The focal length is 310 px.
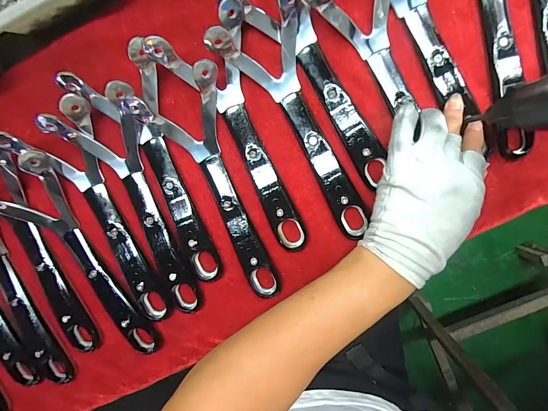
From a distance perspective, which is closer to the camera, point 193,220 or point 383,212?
point 383,212

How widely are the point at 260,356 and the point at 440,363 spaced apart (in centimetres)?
88.0

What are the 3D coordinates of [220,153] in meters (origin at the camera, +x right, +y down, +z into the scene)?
(-0.052, -0.050, 0.301)

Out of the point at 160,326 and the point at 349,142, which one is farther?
the point at 160,326

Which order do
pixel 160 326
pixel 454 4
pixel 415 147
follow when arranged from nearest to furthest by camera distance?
pixel 415 147
pixel 454 4
pixel 160 326

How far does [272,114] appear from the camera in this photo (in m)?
0.296

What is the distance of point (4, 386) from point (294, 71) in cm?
45.5

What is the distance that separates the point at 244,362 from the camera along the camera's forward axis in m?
0.236

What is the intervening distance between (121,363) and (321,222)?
0.264 metres

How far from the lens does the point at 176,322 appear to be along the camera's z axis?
32.5 cm

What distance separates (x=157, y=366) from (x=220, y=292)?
0.112 m

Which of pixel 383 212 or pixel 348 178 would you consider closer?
pixel 383 212

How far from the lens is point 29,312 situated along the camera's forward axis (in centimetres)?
32.9

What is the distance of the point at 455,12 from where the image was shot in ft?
0.911

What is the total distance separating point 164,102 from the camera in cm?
29.4

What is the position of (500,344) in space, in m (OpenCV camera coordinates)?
(0.675, 0.416, 0.929)

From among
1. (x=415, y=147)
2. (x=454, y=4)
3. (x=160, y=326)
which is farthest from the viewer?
(x=160, y=326)

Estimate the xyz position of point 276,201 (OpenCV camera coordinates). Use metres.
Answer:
(0.003, -0.004, 0.294)

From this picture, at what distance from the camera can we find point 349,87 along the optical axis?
29.0cm

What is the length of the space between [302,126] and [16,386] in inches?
16.39

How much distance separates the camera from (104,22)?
29.9 centimetres

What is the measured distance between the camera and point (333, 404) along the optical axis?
1.128 feet

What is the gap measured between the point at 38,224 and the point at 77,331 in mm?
119
